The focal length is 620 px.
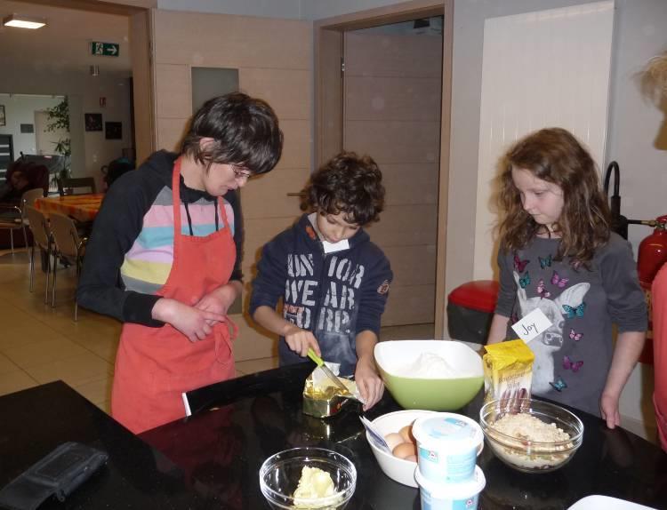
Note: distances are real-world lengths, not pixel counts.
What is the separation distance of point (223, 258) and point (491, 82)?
1.83 m

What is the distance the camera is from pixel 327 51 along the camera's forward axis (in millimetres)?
3840

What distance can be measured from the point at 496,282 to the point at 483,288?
12 centimetres

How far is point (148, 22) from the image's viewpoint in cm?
330

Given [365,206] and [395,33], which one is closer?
[365,206]

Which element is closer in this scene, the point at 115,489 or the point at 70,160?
the point at 115,489

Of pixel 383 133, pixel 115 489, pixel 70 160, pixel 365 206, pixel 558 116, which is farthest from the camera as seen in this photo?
pixel 70 160

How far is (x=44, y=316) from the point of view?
4.80 metres

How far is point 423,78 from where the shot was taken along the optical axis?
420 centimetres

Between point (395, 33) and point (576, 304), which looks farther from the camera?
point (395, 33)

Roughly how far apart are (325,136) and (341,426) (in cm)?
290

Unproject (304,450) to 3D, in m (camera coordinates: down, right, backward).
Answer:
(0.32, -0.05, -1.04)

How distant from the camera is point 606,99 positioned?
2.50m

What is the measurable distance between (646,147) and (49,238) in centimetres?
455

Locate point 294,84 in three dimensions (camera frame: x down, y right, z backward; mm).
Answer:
(-1004, -228, -3674)

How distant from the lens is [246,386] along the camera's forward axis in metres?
1.42

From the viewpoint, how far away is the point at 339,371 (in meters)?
1.54

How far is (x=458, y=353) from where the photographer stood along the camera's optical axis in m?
1.36

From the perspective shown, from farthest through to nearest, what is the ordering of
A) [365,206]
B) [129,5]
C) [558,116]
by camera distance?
[129,5], [558,116], [365,206]

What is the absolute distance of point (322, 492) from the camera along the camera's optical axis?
91 cm

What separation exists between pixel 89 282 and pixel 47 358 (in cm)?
283

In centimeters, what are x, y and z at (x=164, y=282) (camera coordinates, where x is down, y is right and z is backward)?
(7, -41, -150)

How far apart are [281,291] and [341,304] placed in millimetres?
187
